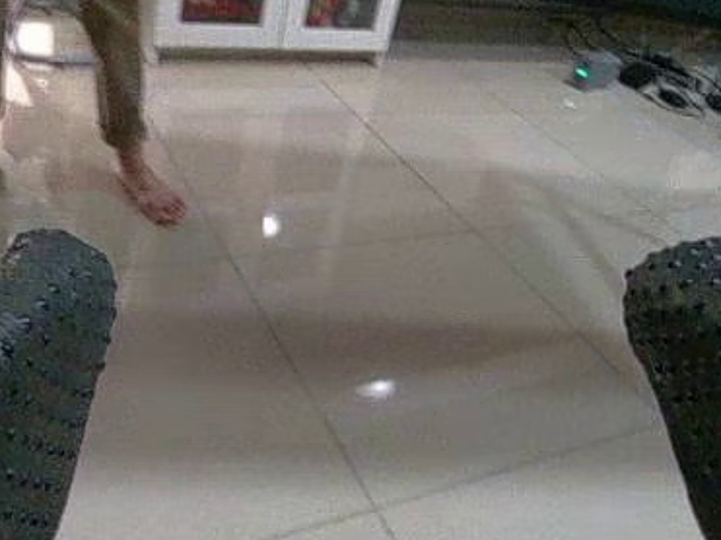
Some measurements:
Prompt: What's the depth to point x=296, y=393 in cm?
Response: 110.9 centimeters

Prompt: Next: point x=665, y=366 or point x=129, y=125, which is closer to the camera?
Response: point x=665, y=366

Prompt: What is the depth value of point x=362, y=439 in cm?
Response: 107.0 centimeters

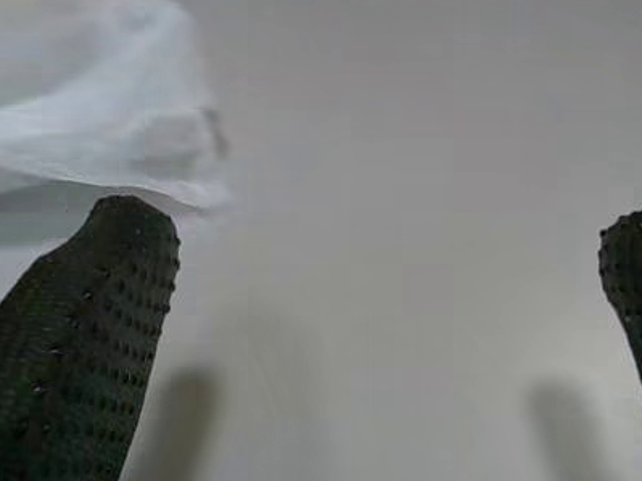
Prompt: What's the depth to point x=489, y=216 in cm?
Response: 18.4 centimeters

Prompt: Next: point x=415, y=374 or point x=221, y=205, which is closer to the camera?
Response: point x=415, y=374

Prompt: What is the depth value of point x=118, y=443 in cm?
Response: 7.9 centimeters

